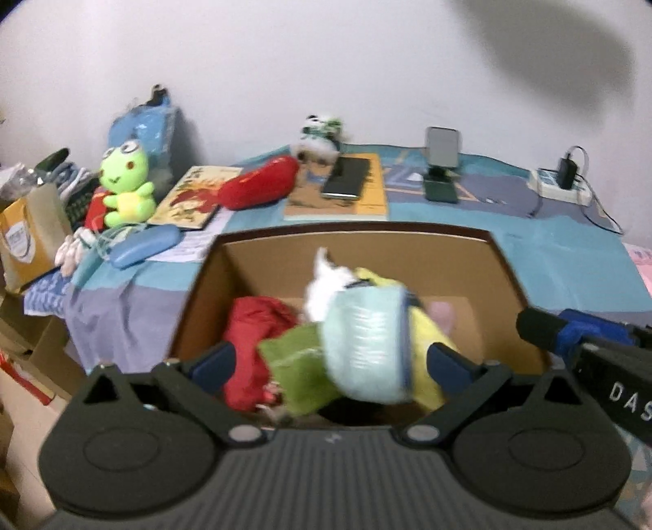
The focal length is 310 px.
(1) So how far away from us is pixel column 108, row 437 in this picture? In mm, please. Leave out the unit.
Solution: 42
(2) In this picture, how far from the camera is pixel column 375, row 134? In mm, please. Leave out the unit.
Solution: 626
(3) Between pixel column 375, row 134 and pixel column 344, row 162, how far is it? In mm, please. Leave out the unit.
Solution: 100
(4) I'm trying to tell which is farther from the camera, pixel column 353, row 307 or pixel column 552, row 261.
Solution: pixel column 552, row 261
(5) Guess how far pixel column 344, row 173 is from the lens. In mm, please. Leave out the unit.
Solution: 584
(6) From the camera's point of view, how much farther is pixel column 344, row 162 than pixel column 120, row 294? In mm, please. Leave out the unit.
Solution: 223
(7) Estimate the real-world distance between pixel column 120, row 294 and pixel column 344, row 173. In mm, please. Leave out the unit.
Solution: 469
